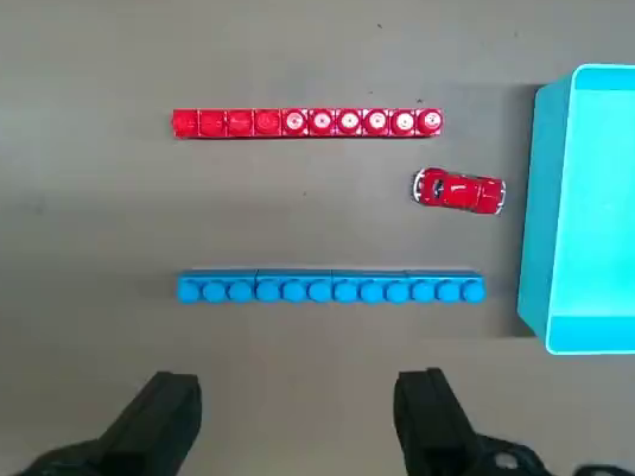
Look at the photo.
<question>Depth estimate for the toy car at (459, 191), please. Answer in centimetres. Just the number.</question>
<answer>55.8</answer>
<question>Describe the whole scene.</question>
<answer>A red toy car sits on a plain grey-brown surface between a long red row of blocks and a long blue row of blocks. An open light blue box is at the right edge, partly out of view. Two black gripper fingers show at the bottom of the picture.</answer>
<question>I need the actual distance from the toy car at (459, 191) to the blue bar at (331, 290), not the on-screen one. Answer in centimetres. Just the number.</question>
<answer>19.9</answer>
<question>distance from camera to the blue bar at (331, 290) (centimetres)? Just the number.</question>
<answer>57.2</answer>
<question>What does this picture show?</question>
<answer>It shows a view from above of a red toy car between a red and a blue row of toy blocks, with a light blue box on the right and black gripper fingers at the bottom.</answer>
